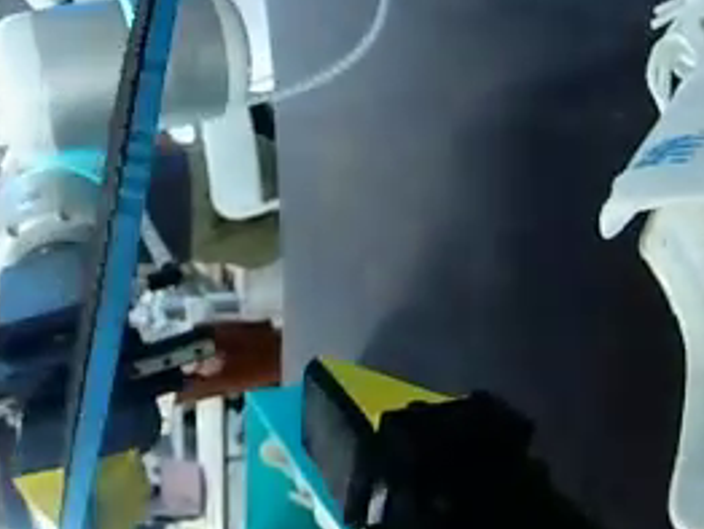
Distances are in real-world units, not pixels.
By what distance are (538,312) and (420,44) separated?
0.919ft

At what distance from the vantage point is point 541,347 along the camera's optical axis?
1.382ft

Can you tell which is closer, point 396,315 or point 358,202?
point 396,315

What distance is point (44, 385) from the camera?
0.717 feet

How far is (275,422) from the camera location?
25.52 inches

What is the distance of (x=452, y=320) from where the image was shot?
53.6 centimetres

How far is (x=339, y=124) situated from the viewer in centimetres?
74.6

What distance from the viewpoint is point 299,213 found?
0.938m

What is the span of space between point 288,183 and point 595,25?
0.711m

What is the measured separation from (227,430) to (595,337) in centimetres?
204.4

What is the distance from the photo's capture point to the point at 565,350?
1.295 feet

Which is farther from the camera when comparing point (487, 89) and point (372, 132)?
point (372, 132)

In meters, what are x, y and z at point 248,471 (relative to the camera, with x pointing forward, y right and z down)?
(0.765, -0.125, 0.295)

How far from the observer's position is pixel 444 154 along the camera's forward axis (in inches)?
20.60

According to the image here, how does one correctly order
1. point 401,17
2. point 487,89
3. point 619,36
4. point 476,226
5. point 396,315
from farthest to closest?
point 396,315, point 401,17, point 476,226, point 487,89, point 619,36

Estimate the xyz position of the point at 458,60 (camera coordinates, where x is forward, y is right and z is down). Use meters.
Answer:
(0.478, 0.102, -0.171)

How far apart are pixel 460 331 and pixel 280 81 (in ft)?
1.988

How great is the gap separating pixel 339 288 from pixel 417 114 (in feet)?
1.016

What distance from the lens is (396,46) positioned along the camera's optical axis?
576mm

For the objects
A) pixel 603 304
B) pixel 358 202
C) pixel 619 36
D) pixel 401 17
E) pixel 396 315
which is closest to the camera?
pixel 619 36

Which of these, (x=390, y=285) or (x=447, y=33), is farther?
(x=390, y=285)

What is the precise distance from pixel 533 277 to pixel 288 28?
0.643 meters

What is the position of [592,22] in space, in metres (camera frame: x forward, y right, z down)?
(0.328, 0.170, -0.140)
